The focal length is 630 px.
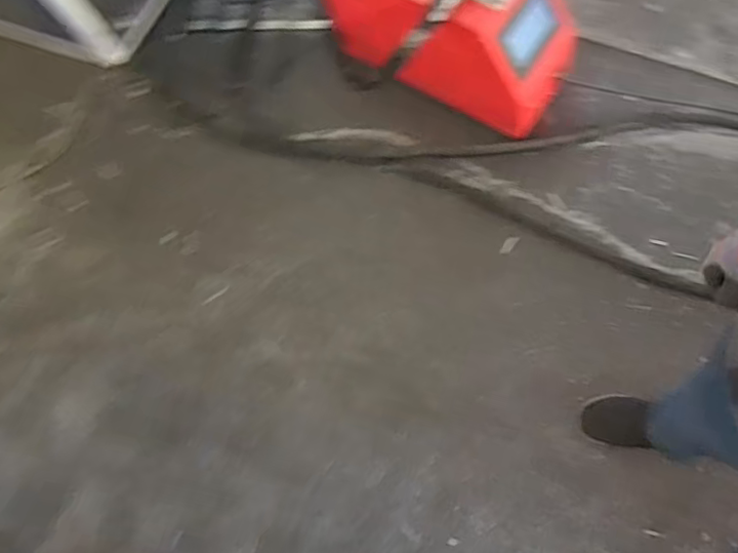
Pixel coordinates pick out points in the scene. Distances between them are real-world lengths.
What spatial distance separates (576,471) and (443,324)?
419mm

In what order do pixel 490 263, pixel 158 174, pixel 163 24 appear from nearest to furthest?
pixel 490 263 → pixel 158 174 → pixel 163 24

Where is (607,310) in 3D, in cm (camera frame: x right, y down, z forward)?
(54.0, 7.6, 135.8)

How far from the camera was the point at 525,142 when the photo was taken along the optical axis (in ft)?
4.921

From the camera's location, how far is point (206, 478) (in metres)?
1.420

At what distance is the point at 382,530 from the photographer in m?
1.327

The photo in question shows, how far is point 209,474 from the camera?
1.423m

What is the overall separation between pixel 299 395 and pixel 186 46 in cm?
101.6

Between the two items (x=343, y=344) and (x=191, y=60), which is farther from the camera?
(x=191, y=60)

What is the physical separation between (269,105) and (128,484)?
91.2 centimetres

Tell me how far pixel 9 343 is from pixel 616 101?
1.515 m

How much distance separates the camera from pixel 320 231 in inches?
61.01

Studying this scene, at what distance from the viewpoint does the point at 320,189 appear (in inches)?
62.08

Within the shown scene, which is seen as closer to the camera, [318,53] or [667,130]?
[667,130]

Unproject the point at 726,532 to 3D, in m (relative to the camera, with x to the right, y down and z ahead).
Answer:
(0.697, 0.501, 1.157)

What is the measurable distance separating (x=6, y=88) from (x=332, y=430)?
145.6 centimetres

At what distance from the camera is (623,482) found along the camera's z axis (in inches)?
48.74

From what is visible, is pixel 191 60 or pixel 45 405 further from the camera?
pixel 191 60

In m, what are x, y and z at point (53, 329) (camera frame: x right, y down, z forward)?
(-0.683, 0.112, 1.568)

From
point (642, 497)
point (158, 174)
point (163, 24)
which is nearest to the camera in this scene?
point (642, 497)

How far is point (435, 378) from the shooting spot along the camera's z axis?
138.1 cm

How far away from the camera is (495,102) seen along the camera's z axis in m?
1.494

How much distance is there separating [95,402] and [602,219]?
1196 mm
